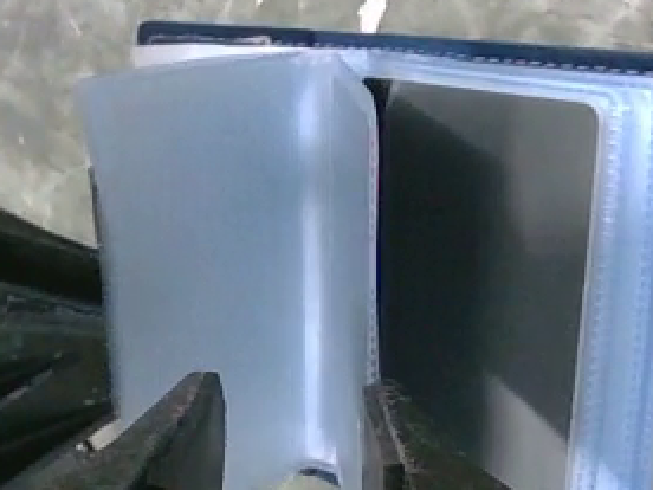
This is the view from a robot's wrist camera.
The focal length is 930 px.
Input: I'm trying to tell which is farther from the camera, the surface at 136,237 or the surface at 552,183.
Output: Of the pair the surface at 136,237 and the surface at 552,183, the one farther out is the surface at 136,237.
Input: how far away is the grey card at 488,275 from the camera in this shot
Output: The camera depth at the grey card at 488,275 is 15.1 centimetres.
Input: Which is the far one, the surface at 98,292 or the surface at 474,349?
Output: Comparing the surface at 98,292 with the surface at 474,349, the object at greater depth is the surface at 98,292.
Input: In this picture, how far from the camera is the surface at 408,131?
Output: The surface at 408,131 sits 16.1 centimetres from the camera.
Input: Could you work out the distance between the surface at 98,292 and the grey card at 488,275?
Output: The segment joining the surface at 98,292 and the grey card at 488,275 has a length of 10.9 centimetres.
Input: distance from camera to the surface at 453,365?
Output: The surface at 453,365 has a depth from the camera of 16.2 centimetres.
